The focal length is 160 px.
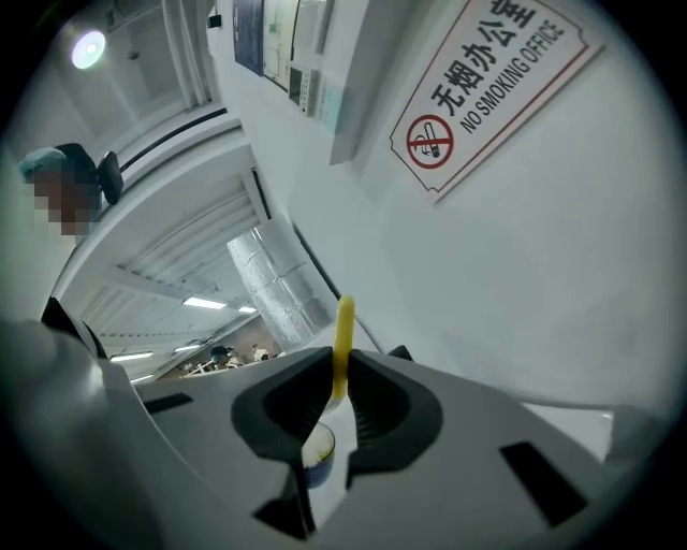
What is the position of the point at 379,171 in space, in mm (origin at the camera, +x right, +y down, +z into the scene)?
(59, -169, 242)

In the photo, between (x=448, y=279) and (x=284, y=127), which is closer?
(x=448, y=279)

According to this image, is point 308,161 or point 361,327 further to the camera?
point 361,327

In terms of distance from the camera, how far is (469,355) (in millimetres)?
247

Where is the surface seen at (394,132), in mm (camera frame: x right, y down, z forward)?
(70, -194, 178)

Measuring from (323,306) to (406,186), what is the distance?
26.43 inches

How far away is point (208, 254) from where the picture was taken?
6.651ft

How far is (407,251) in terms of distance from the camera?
284 mm

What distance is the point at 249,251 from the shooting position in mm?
789

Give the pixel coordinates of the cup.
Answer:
(317, 452)

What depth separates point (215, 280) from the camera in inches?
105.32

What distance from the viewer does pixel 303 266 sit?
82.1 cm

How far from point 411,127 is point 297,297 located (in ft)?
2.49

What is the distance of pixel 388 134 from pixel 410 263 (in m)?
0.22

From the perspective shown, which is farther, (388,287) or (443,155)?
(388,287)

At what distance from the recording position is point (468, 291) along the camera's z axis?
8.08 inches

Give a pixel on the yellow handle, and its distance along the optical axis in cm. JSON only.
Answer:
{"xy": [345, 342], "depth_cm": 10.3}

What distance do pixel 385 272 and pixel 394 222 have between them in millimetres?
133

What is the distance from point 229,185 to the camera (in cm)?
139.5
